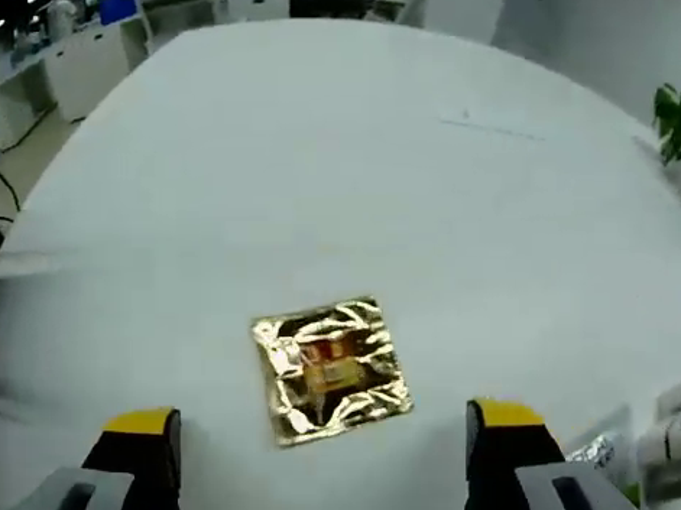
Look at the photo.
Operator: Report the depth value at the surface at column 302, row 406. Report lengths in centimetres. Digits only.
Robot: 12.6
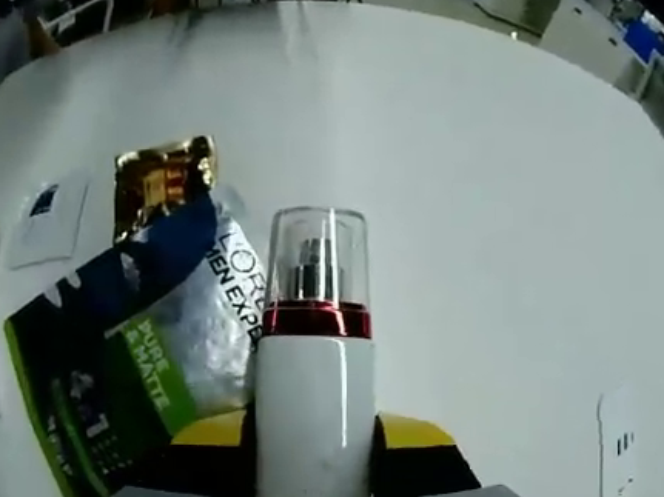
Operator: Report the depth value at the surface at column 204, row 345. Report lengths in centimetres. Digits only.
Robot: 12.7
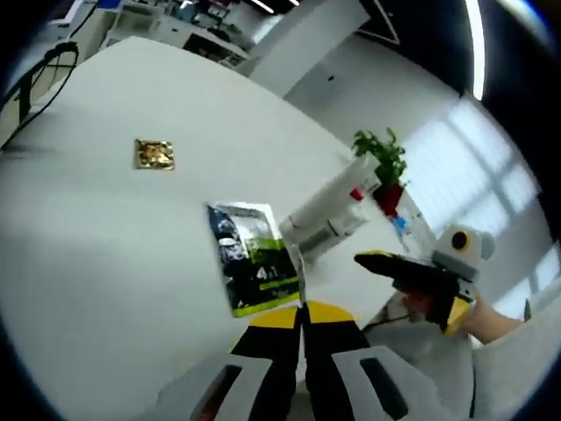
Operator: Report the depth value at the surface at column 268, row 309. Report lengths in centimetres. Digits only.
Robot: 21.9
